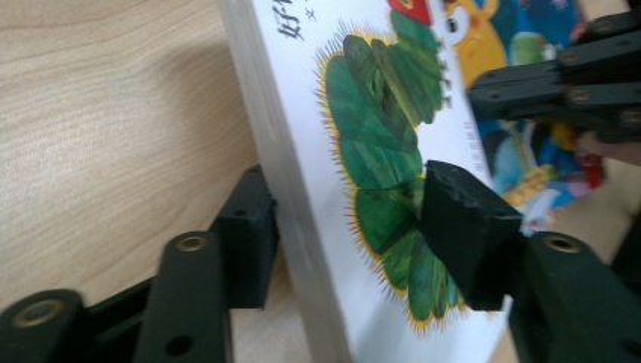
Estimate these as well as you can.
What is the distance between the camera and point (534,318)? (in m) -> 0.066 m.
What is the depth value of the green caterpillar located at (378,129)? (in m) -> 0.121 m.
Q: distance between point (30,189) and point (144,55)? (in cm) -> 6.7 cm.
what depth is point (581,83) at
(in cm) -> 16.3 cm.
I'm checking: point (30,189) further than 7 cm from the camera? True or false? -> True.
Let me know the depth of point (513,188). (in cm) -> 19.8 cm.
